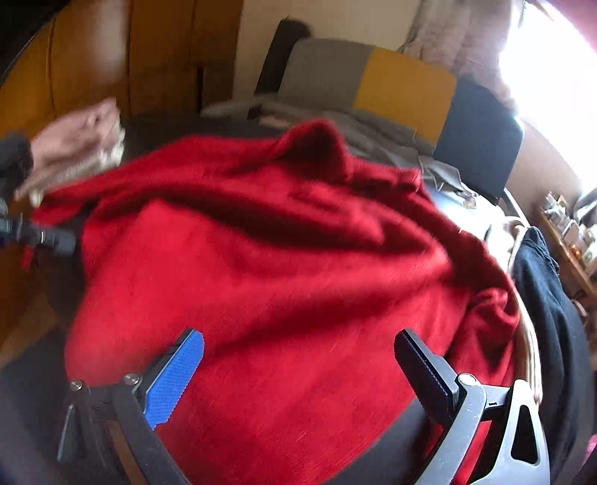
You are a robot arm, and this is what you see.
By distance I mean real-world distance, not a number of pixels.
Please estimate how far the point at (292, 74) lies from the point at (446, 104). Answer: 27.2in
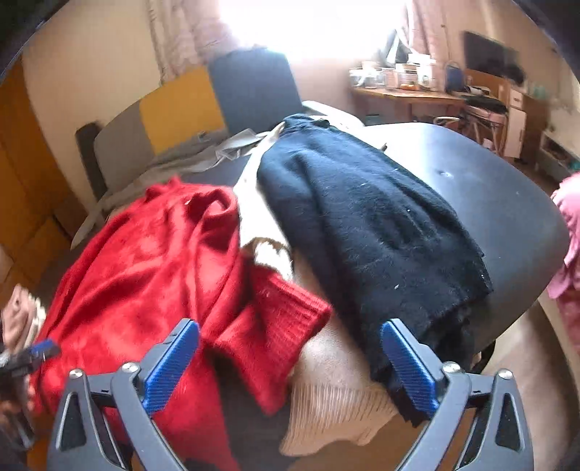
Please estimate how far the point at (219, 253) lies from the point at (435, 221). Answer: 8.8in
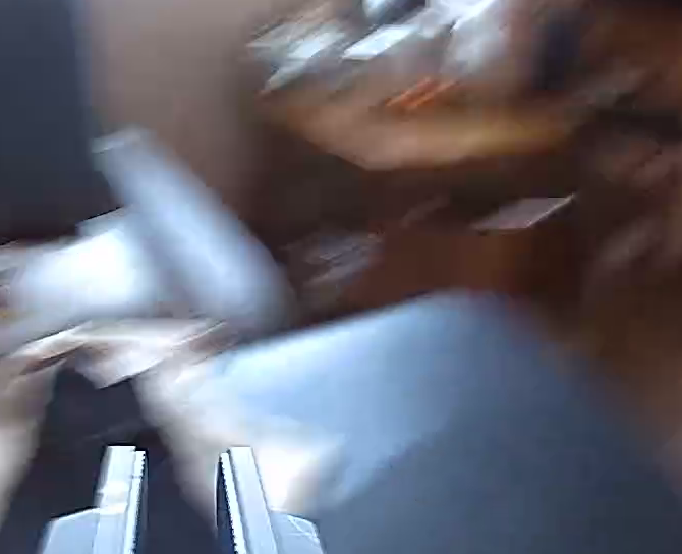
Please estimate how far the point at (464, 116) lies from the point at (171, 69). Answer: 23.2in
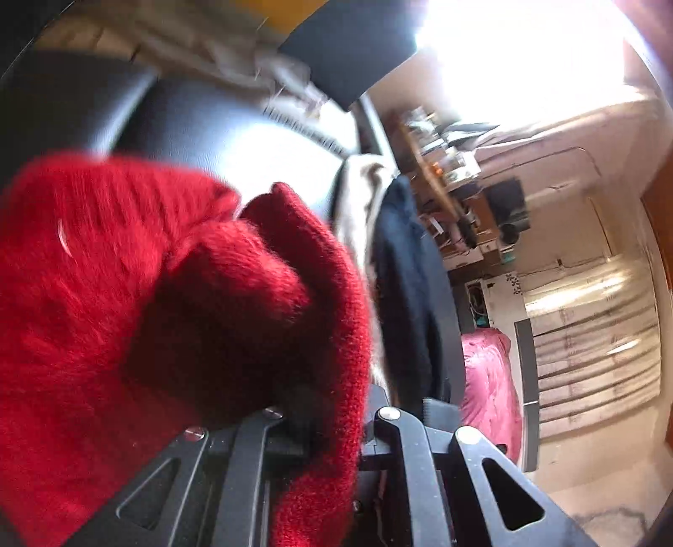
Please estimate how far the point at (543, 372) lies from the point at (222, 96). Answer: 131.9in
